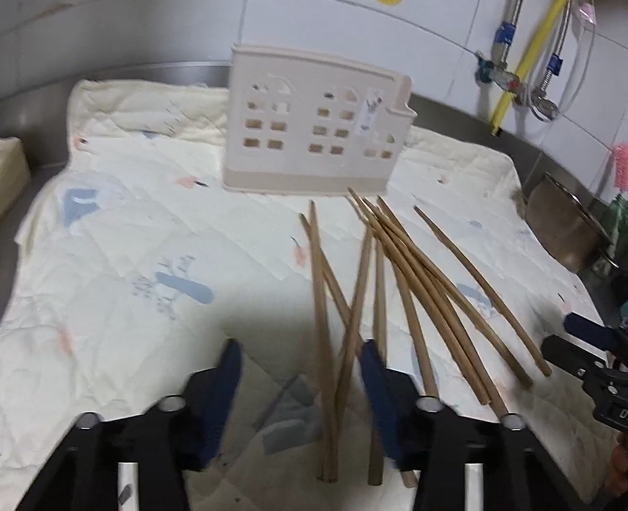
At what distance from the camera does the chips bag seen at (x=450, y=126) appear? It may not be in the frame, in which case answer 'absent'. absent
Find the distance between the pale quilted mat seen at (x=128, y=259) and the camera. It may not be in the frame, in which case answer 'absent'. 20 cm
Any cream plastic utensil holder in view? True or false? True
What distance separates the point at (x=375, y=330) from the camera? 20 cm
